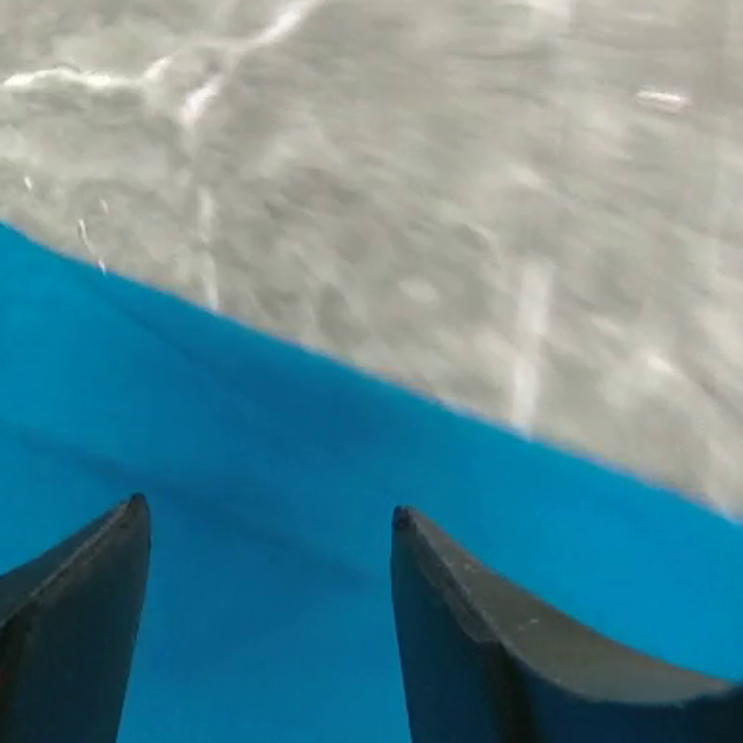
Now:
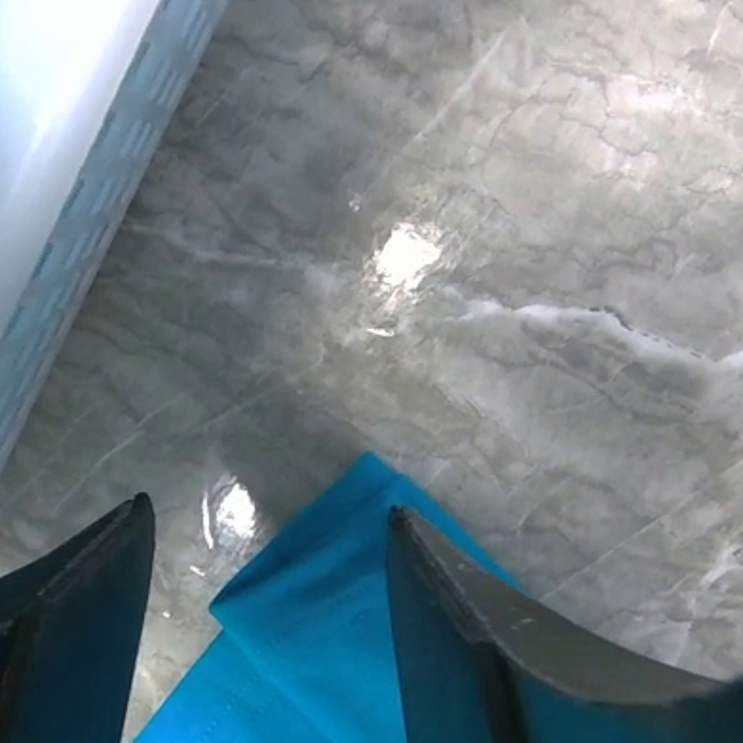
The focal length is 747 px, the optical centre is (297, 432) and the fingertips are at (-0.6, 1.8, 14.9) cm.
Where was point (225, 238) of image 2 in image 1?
out of view
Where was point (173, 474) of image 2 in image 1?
out of view
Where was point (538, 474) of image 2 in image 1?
[72, 189]
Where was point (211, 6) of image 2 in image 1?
out of view
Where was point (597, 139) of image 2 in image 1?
out of view
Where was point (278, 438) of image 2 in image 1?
out of view
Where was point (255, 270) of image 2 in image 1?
out of view
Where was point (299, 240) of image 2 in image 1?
out of view
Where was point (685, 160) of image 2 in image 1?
out of view
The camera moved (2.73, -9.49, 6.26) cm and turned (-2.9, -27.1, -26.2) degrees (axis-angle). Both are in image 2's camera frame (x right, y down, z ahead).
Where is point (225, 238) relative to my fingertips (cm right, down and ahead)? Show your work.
Match in image 1: out of view, so can't triangulate
Depth ≈ 17.0 cm
Right of the camera = (x - centre x) × depth / focal length = (225 - 297) × 17.0 / 747 = -1.6 cm
Down from the camera = (y - centre y) × depth / focal length = (238 - 432) × 17.0 / 747 = -4.4 cm
From the fingertips = (right, down, depth) - fingertips = (-1.6, -4.4, 17.0) - (-0.6, 1.8, 14.9) = (-1.0, -6.2, 2.1) cm
Between the fingers? no
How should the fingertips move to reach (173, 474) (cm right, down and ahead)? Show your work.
Match in image 1: out of view, so can't triangulate
Depth ≈ 18.3 cm
Right of the camera = (x - centre x) × depth / focal length = (173 - 297) × 18.3 / 747 = -3.0 cm
Down from the camera = (y - centre y) × depth / focal length = (474 - 432) × 18.3 / 747 = 1.0 cm
From the fingertips = (right, down, depth) - fingertips = (-3.0, 1.0, 18.3) - (-0.6, 1.8, 14.9) = (-2.4, -0.8, 3.4) cm
Between the fingers? no
